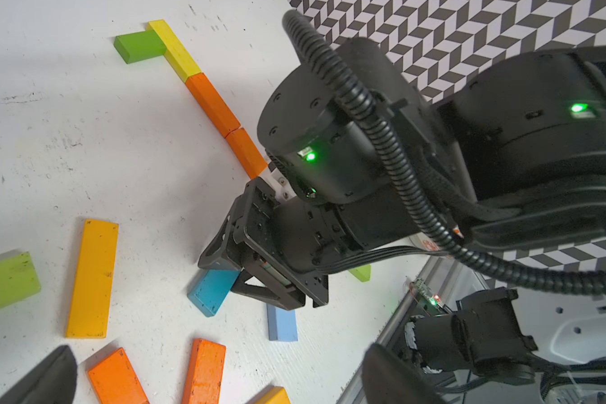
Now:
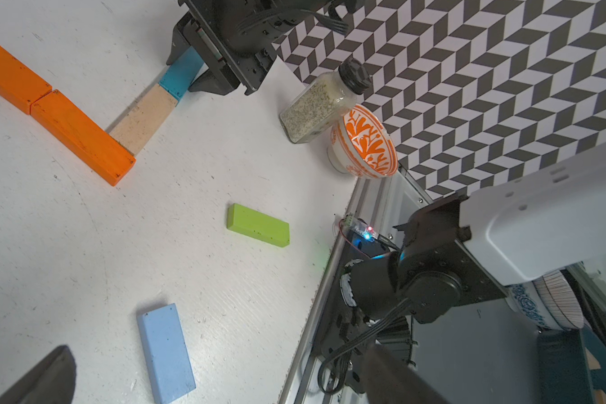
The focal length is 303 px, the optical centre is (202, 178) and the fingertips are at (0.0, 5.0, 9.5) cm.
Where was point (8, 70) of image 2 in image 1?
[222, 109]
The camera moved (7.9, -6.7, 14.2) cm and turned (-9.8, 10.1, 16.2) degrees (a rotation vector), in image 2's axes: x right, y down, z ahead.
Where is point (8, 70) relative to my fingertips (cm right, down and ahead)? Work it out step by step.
Same point in image 1: (222, 109)
Lens distortion: small
With the camera's turn undone = (222, 109) rotated by (9.8, -10.1, -16.2) degrees = (139, 56)
Shift in x = 139 - 8 = 131 px
Pixels from centre = 139 - 202 = -63 px
Depth = (focal length * move right - pixels from centre * move ahead) / shift = (303 * 7.9 - (-63) * 14.2) / 131 = (2393.7 - (-894.6)) / 131 = 3288.3 / 131 = 25.1 cm
Right of the camera ~ -16.3 cm
Down from the camera ~ -8.4 cm
From the fingertips = (right, down, depth) - fingertips = (-16.3, -8.4, 25.1) - (0.0, 5.0, 9.5) = (-16.3, -13.4, 15.6) cm
Between the fingers? no
